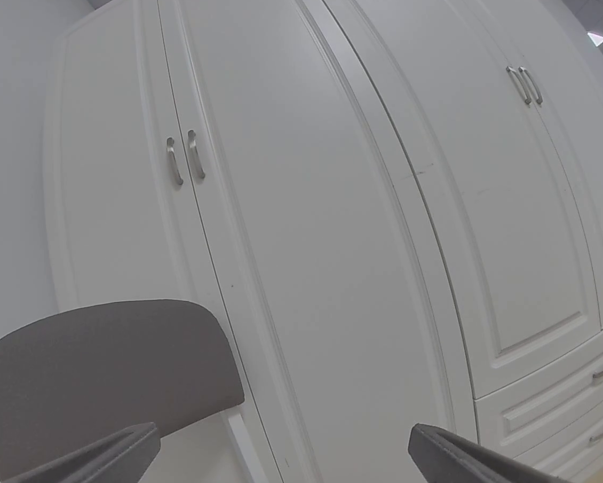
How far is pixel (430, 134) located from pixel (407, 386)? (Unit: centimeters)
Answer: 47.4
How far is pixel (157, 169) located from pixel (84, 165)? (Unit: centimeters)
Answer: 21.1
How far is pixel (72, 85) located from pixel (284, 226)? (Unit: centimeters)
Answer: 73.5
